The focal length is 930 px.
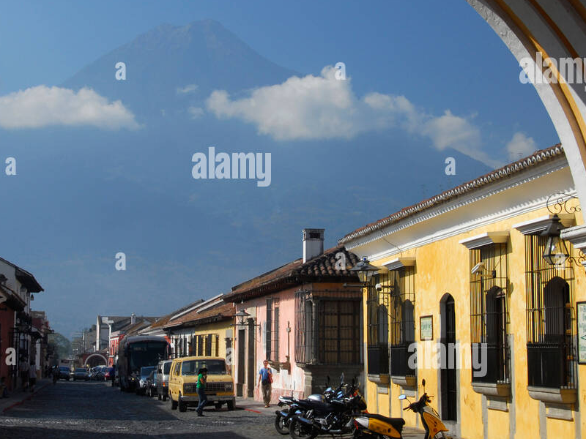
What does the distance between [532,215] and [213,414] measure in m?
15.1

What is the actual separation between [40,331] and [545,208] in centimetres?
5763

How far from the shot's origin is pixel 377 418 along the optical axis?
1334 cm

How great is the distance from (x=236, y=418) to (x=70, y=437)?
286 inches

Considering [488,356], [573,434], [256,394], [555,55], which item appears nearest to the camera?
[555,55]

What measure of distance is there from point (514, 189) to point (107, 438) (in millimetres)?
9100

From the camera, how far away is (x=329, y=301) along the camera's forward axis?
26570 millimetres

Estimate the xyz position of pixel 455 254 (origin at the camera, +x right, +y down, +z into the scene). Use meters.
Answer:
(2.97, 0.65, 17.16)

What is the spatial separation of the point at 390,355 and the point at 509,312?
5615mm

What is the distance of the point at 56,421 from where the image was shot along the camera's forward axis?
22.8 m

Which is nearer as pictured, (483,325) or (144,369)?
(483,325)

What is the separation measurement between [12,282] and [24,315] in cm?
198

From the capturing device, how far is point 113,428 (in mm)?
20826

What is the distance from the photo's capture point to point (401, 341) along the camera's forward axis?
65.6ft

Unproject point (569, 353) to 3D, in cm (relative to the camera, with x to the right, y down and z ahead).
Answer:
(387, 189, 1334)

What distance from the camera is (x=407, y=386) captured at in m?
19.2

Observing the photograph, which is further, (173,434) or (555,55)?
(173,434)

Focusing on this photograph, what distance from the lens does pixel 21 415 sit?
25.1 m

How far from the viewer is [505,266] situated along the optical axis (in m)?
15.1

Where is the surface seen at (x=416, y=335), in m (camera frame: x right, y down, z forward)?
(2.49, 2.35, 18.99)

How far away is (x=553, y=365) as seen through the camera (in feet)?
44.2

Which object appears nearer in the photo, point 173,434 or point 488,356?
point 488,356

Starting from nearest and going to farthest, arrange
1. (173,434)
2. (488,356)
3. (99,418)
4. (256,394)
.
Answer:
(488,356) < (173,434) < (99,418) < (256,394)
